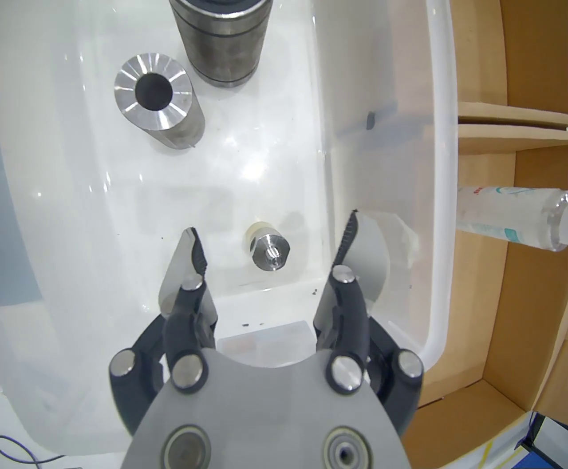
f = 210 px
[request] Do you think point x=381, y=53 or point x=253, y=153 is closer to the camera?
[reply] Point x=381, y=53
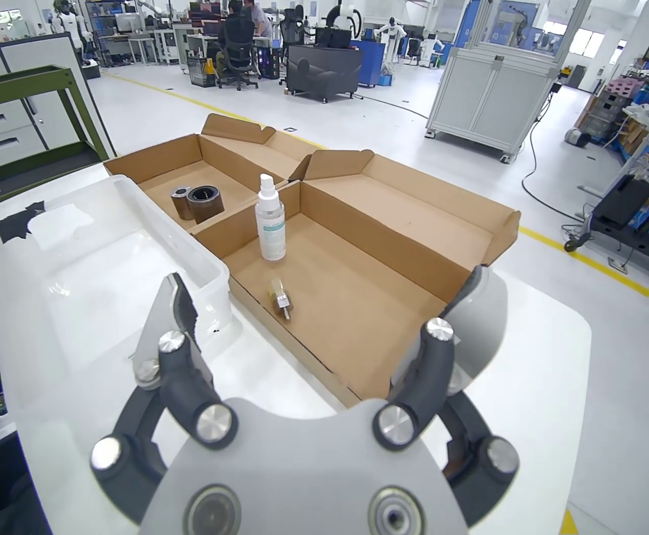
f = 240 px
[request] Do you think point x=408, y=143 or point x=426, y=175 is closer to the camera?
[reply] Point x=426, y=175
